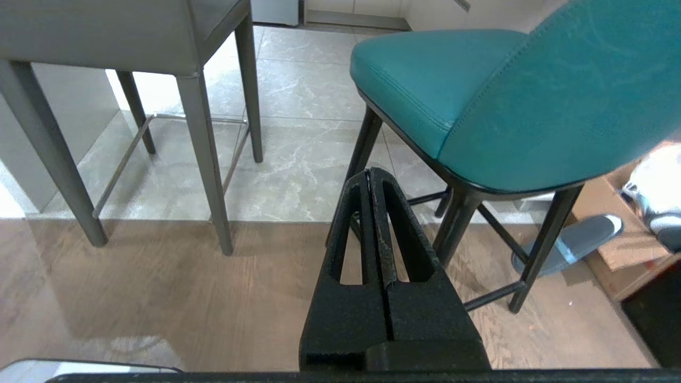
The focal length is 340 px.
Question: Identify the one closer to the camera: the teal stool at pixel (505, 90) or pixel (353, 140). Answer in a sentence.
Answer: Checking the teal stool at pixel (505, 90) against pixel (353, 140), the one with less depth is the teal stool at pixel (505, 90).

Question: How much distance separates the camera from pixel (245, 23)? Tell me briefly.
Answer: From the lens, pixel (245, 23) is about 919 millimetres away.

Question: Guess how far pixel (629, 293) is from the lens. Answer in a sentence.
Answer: From where the picture was taken, pixel (629, 293) is about 983 millimetres away.

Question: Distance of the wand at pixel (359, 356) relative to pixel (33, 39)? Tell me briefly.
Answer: No wand in view, so I can't say.

